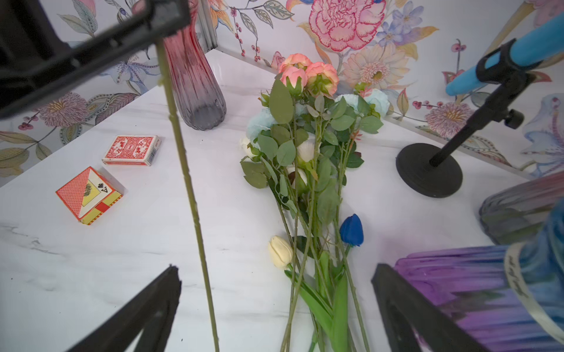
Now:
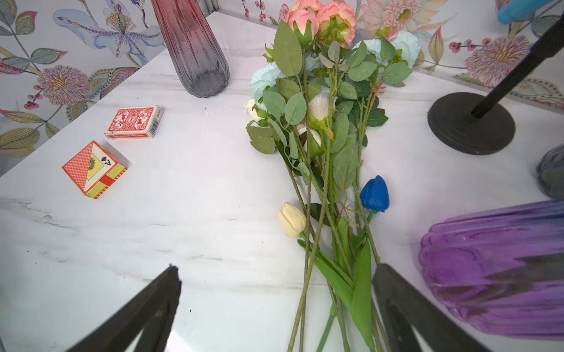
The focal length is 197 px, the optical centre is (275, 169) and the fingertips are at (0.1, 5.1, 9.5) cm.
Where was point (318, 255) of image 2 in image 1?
[302, 286]
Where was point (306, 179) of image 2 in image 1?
[293, 214]
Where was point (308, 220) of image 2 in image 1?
[294, 252]
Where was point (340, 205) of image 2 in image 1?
[323, 239]
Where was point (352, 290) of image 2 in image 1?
[331, 318]
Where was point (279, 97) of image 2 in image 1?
[272, 141]
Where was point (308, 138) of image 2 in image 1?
[296, 177]
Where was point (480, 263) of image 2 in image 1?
[436, 294]
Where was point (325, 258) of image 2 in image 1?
[309, 288]
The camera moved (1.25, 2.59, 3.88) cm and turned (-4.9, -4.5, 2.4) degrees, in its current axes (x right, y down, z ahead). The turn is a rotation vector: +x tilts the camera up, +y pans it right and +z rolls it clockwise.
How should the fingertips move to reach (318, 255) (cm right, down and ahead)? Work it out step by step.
In image 1: (302, 286)
Lens distortion: small
Corrected for the turn = (302, 286) rotated by (4.9, 4.5, -2.4) degrees = (321, 264)
Parallax in y = 264 - 255 = 9 px, too small to triangulate
Depth by eye ≈ 23.9 cm
Right of the camera ≈ 5.2 cm
Down from the camera ≈ 9.9 cm
From the fingertips = (right, down, depth) - fingertips = (5.2, 9.9, 23.9) - (0.1, 5.1, 9.5) = (5.1, 4.8, 14.4) cm
If I closed now, would that point be between the fingertips? no
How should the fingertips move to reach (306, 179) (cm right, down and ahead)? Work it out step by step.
In image 1: (293, 214)
Lens distortion: small, but non-square pixels can throw off triangulation
Depth by eye ≈ 29.5 cm
Right of the camera = (x - centre x) * depth / focal length = (306 - 275) * 29.5 / 197 = 4.6 cm
Down from the camera = (y - centre y) * depth / focal length = (179 - 169) * 29.5 / 197 = 1.5 cm
From the fingertips = (right, down, depth) - fingertips = (4.6, 1.5, 29.5) - (0.1, 5.1, 9.5) = (4.5, -3.6, 20.0) cm
If I closed now, would that point be between the fingertips? no
